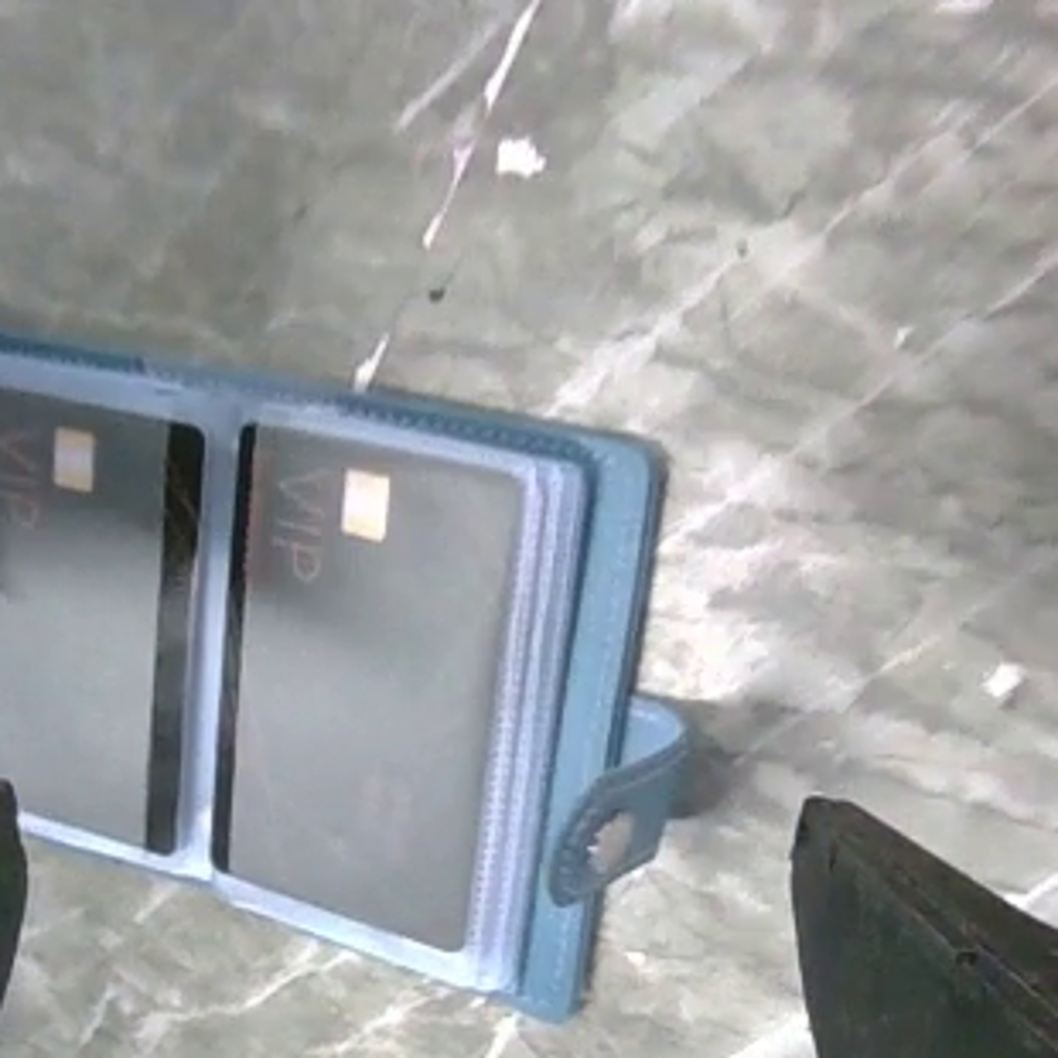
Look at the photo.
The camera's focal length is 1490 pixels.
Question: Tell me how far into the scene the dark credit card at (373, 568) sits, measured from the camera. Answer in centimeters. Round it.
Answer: 25

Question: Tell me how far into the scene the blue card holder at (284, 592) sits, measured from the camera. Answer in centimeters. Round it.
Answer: 26

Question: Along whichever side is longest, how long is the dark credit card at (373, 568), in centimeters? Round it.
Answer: 8

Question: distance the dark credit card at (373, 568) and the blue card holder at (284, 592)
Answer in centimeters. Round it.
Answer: 2

